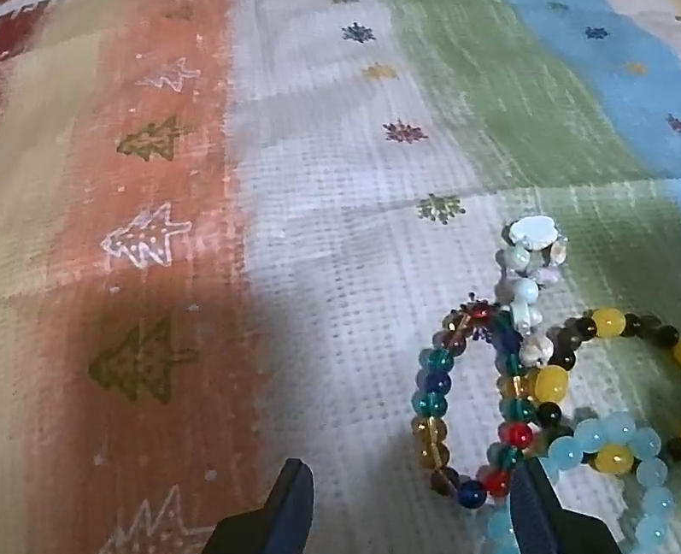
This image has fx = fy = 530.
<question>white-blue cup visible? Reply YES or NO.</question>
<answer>NO</answer>
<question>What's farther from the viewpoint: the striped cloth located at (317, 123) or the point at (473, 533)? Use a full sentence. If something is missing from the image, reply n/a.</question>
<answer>Comparing how far the striped cloth located at (317, 123) and the point at (473, 533) are from the camera, the farther is the striped cloth located at (317, 123).</answer>
